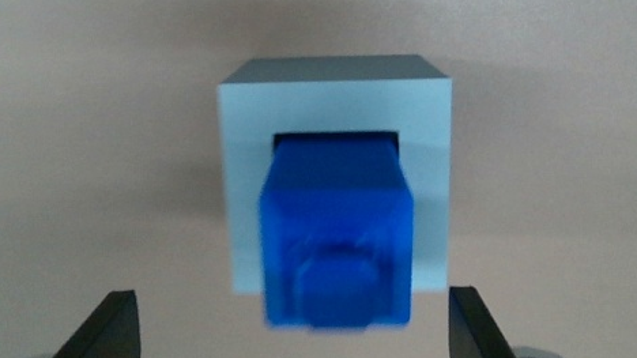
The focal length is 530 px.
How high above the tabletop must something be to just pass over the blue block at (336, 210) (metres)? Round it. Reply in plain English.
Its top is 0.15m up.
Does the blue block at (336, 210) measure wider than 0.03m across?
yes
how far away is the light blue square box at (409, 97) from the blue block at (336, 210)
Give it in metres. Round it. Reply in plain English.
Somewhere around 0.07m.
